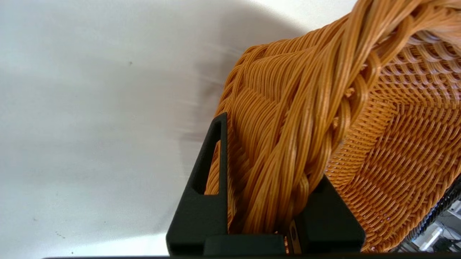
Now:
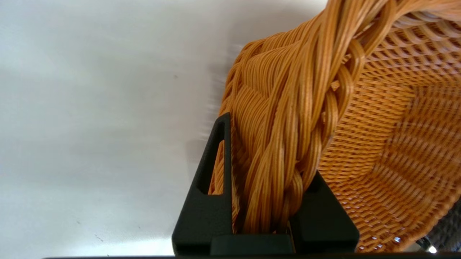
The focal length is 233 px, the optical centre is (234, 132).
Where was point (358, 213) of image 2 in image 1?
hidden
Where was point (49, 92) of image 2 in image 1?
out of view
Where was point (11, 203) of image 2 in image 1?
out of view
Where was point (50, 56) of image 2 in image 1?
out of view
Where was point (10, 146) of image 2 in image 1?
out of view
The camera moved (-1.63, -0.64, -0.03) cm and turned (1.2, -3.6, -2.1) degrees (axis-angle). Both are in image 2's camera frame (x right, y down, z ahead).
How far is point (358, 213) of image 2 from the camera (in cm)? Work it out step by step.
Same point in image 1: hidden, so can't triangulate
Depth ≈ 21.6 cm
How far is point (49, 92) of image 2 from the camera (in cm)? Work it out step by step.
Same point in image 1: out of view, so can't triangulate
Depth ≈ 11.6 cm
